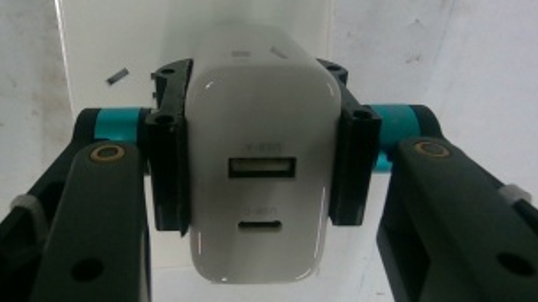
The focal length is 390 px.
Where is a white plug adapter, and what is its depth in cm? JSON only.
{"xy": [261, 98], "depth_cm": 7.0}
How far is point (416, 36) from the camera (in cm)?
15.9
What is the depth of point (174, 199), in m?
0.07
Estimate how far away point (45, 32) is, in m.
0.14
